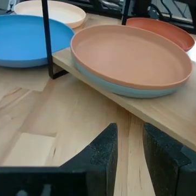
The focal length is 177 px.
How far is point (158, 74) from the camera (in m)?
0.266
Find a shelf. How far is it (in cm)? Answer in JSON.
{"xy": [171, 116], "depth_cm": 20.9}
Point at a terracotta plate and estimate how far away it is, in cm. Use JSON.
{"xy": [130, 54], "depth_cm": 30.1}
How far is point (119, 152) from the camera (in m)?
0.213
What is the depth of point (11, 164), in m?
0.181
